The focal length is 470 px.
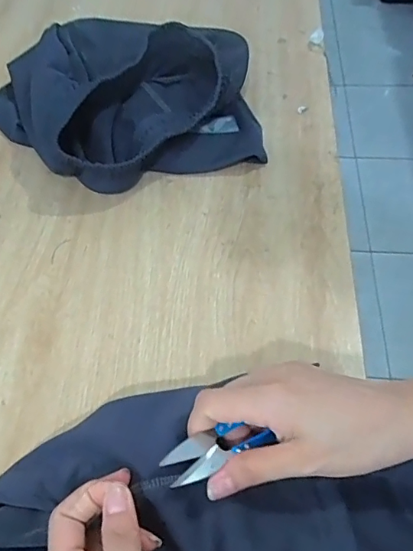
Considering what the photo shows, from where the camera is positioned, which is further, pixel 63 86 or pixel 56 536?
pixel 63 86

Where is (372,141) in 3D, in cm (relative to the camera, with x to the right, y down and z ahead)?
(57.0, -45.9, 172.8)

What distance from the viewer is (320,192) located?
1.580 feet

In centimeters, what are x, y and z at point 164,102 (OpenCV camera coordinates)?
(-4.6, -18.2, 50.8)

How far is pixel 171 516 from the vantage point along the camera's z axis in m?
0.268

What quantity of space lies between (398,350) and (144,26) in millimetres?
1036

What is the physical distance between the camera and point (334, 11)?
87.81 inches

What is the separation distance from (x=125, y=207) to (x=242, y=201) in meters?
0.117

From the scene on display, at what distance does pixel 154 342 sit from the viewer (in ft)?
1.273

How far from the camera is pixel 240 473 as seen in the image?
0.261 metres

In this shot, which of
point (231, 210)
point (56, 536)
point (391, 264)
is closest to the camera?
point (56, 536)

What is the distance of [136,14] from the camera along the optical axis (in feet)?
2.238

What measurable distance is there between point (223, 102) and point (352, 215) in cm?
111.7

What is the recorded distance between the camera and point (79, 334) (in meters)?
0.392

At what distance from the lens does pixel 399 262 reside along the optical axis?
1.437 meters

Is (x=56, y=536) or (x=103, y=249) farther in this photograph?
(x=103, y=249)

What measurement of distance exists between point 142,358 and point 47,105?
25.8 cm

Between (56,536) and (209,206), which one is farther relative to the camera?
(209,206)

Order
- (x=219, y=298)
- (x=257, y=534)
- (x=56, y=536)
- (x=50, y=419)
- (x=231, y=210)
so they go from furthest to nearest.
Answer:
(x=231, y=210) → (x=219, y=298) → (x=50, y=419) → (x=257, y=534) → (x=56, y=536)

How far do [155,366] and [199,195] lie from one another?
7.48 inches

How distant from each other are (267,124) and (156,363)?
30.3cm

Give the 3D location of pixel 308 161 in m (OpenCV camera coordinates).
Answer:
(0.104, -0.117, 0.510)

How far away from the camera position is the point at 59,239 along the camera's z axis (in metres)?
0.449
